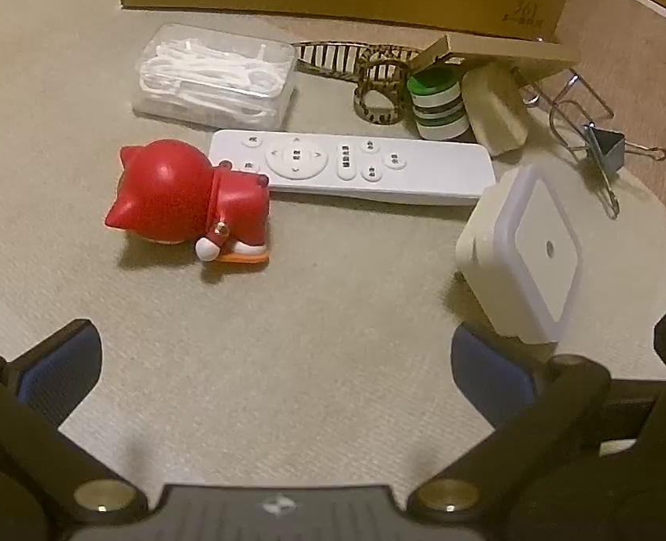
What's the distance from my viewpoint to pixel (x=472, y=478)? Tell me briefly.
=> Around 69 mm.
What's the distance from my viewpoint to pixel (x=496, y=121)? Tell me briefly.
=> Around 307 mm.
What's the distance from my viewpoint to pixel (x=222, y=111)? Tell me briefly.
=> Around 294 mm.
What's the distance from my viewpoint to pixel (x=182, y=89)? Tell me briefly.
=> Around 291 mm.
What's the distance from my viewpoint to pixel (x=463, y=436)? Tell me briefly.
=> Around 225 mm.
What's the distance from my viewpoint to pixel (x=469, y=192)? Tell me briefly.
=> Around 281 mm.
